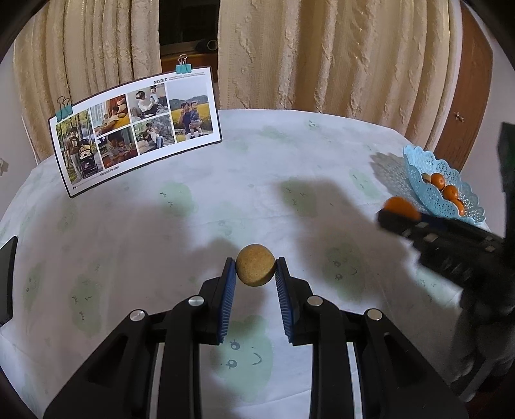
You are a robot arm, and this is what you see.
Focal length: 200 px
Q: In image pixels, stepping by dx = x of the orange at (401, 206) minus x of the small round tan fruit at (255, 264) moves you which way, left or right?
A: right
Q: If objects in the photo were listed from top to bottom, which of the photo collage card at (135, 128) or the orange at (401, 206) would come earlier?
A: the photo collage card
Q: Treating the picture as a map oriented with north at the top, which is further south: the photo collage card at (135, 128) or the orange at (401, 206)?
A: the orange
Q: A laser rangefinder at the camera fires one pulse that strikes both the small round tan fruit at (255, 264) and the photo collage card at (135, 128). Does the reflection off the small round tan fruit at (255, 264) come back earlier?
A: yes
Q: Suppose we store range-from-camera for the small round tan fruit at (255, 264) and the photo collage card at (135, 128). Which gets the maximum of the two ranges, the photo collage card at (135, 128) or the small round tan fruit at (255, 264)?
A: the photo collage card
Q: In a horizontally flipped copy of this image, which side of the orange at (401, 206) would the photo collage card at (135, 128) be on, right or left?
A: right
